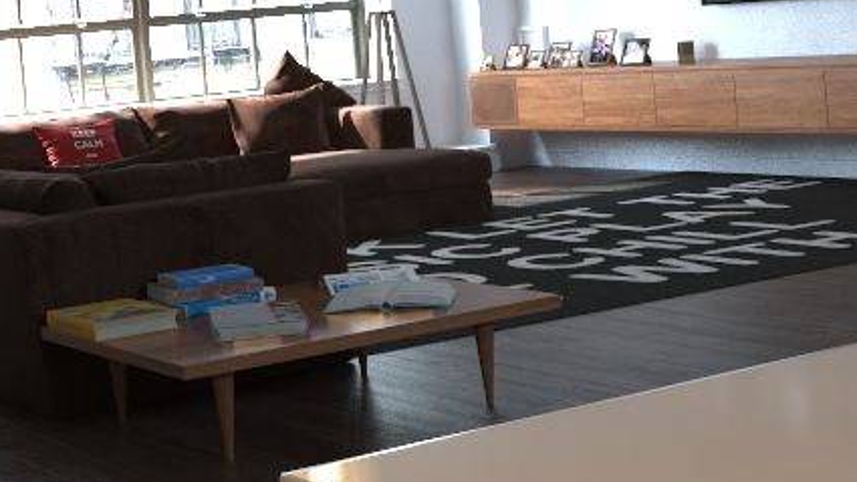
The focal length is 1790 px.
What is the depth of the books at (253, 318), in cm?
454.2
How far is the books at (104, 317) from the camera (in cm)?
472.7
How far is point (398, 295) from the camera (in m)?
4.704
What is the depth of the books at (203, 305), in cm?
493.0
